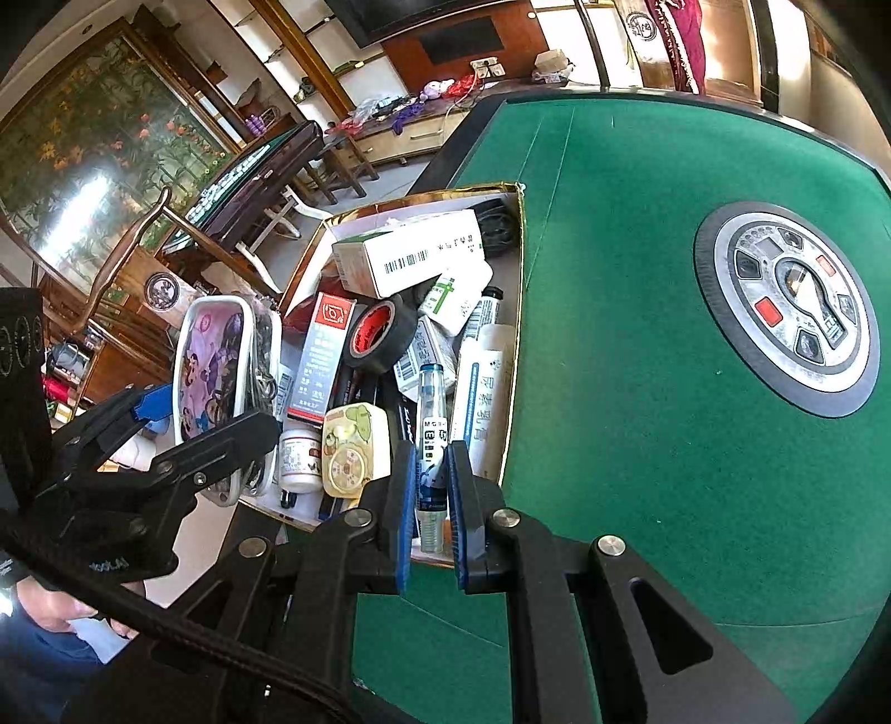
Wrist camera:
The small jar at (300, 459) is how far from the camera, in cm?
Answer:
22.4 centimetres
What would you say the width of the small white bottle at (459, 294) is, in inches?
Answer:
1.2 inches
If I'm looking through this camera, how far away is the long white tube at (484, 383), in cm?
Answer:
20.5 centimetres
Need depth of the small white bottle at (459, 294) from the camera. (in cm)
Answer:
22.2 centimetres
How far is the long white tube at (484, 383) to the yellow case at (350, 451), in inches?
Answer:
3.7 inches
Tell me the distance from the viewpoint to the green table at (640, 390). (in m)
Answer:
0.186 metres
